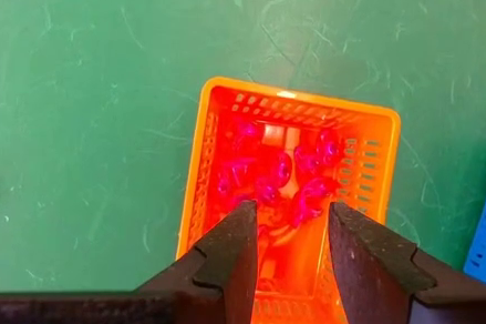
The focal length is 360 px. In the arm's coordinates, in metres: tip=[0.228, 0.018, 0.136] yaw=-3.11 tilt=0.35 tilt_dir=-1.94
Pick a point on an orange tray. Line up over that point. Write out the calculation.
Orange tray: at (292, 101)
Where the gripper would land: (249, 176)
Offset right in the image ≈ 0.018 m
Offset up in the image ≈ 0.045 m
Image right, in the arm's axes = (cos(yaw), sin(yaw)) = (cos(-3.11), sin(-3.11)) = (-1.000, -0.032)
Image up, in the arm's axes = (-sin(yaw), cos(yaw)) = (0.032, -1.000)
Move = offset right · image right + offset up · image up = 0.018 · (-1.000, -0.032) + 0.045 · (0.032, -1.000) = (-0.017, -0.046) m
Target = tip + move = (0.228, 0.018) + (-0.017, -0.046) = (0.211, -0.028) m
Length of the move = √((-0.017)² + (-0.046)²) = 0.049 m
Lined up before the move (within 0.02 m)? 0.049 ≥ 0.02, so no
